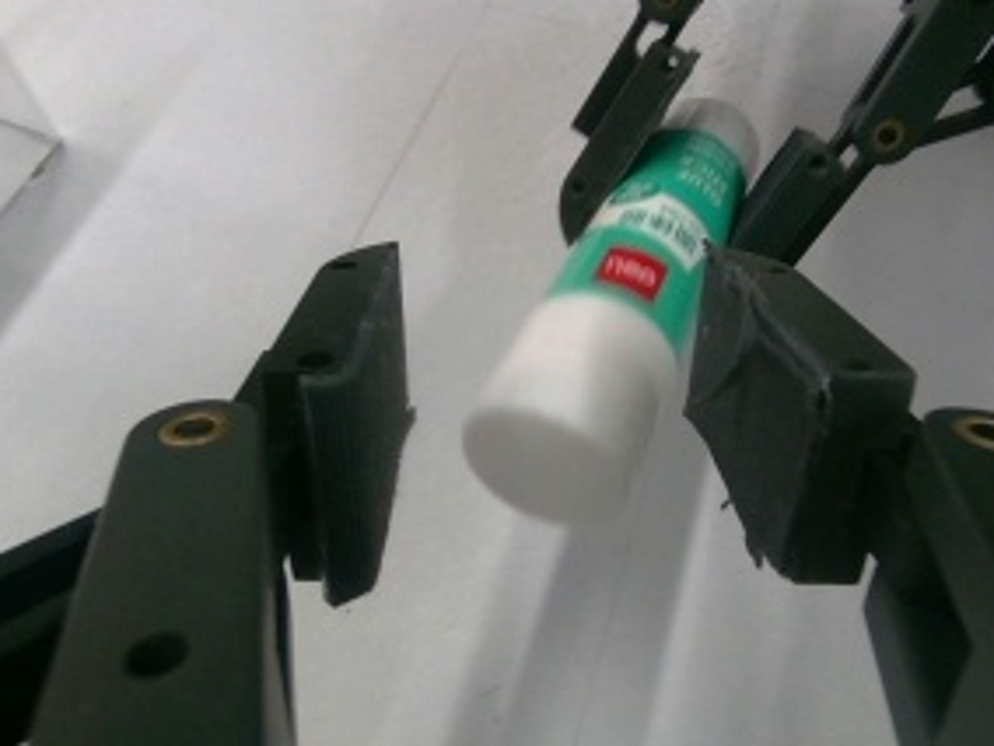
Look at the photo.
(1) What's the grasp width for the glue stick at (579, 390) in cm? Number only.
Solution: 2.2
